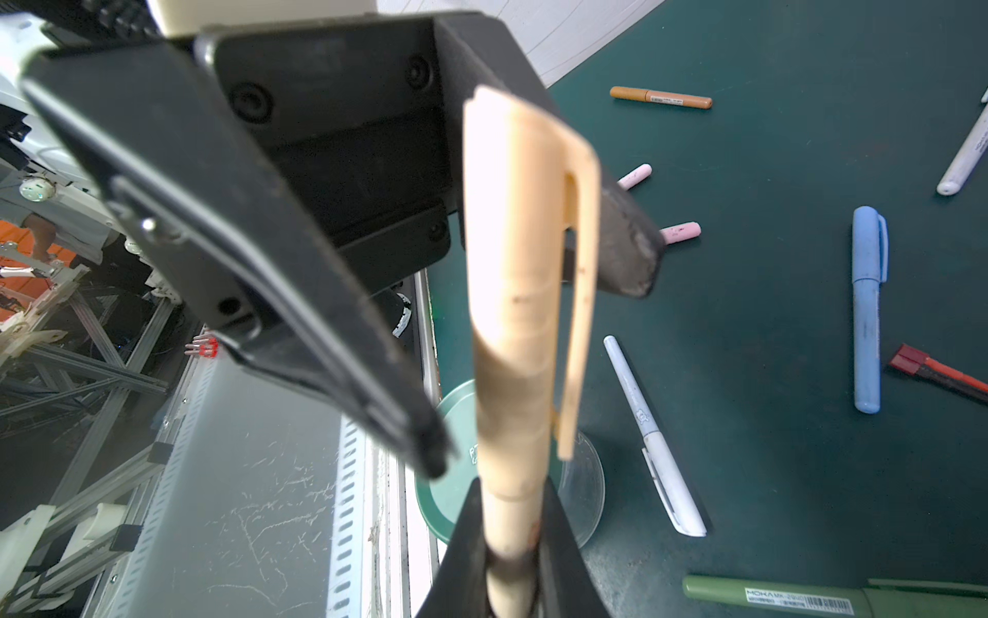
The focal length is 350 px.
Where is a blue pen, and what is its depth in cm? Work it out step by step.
Position in the image: (869, 252)
Edges: (866, 412), (871, 207)
Size in pixels = √((871 - 866)² + (412 - 207)²) = 205 px
Physical size ≈ 13.7 cm
Depth = focal length × physical size / size in pixels = 350 × 13.7 / 205 = 23.4 cm
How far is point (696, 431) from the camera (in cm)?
23.7
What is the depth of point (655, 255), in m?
0.07
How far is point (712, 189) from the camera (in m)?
0.33
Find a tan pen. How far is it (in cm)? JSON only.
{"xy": [622, 93], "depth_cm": 44.9}
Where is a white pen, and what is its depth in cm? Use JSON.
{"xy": [677, 500], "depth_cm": 21.3}
